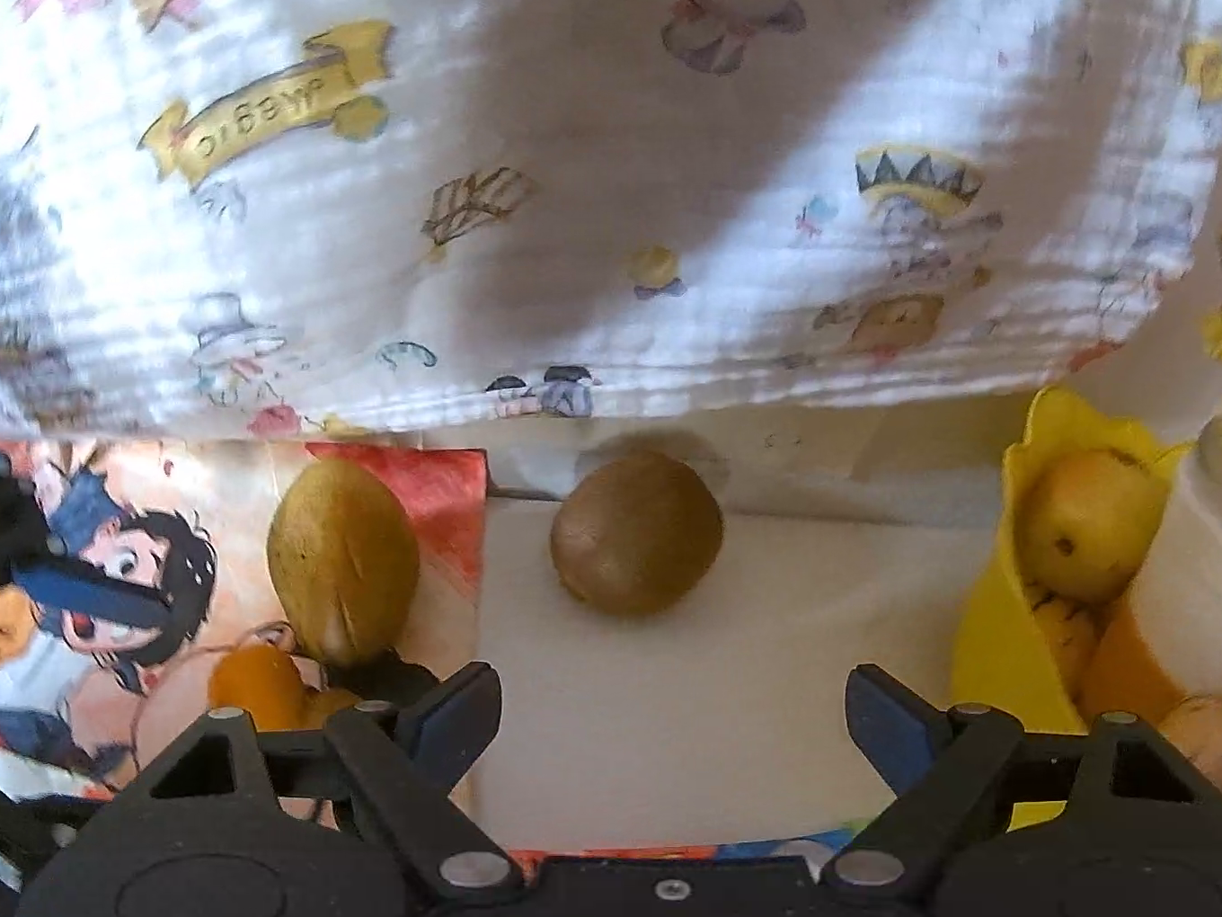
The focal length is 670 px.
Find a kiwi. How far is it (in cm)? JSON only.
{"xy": [638, 532], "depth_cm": 22.8}
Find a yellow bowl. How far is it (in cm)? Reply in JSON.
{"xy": [1003, 666], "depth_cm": 18.1}
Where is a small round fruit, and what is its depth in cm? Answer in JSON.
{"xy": [1087, 524], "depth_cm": 19.7}
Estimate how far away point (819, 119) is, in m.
0.15
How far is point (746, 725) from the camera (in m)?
0.23
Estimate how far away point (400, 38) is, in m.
0.11
